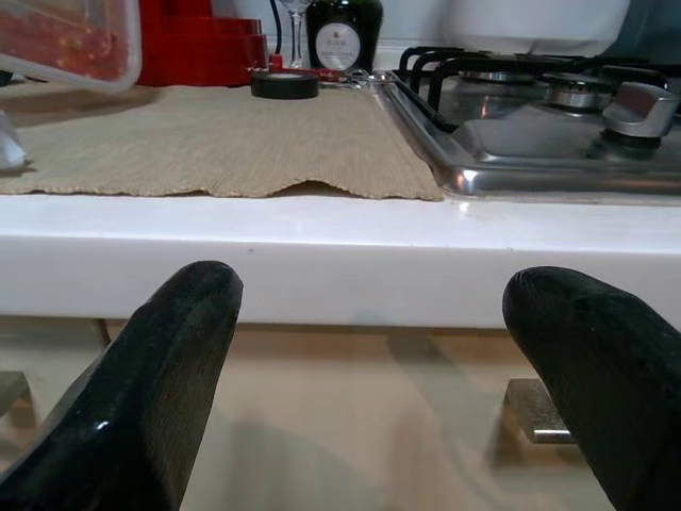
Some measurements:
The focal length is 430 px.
What distance is point <668, 462> from the camera at, in cm?

Approximately 6 centimeters

Is point <318, 95> further away from the camera than point <287, 163>? Answer yes or no.

Yes

i need the depth for point <492, 423>
Answer in cm.

Approximately 21 centimeters

Is point <629, 103> nearer the camera than point <109, 240> is? Answer yes or no.

No

Along the viewing direction, how far away is point <17, 141>, in cm?

Approximately 20 centimeters

So how far is point <668, 462> from point <287, 163>, in cm?

Approximately 19 centimeters

how far is it point <109, 240> to point <492, 423>
Answer in cm.

Approximately 19 centimeters

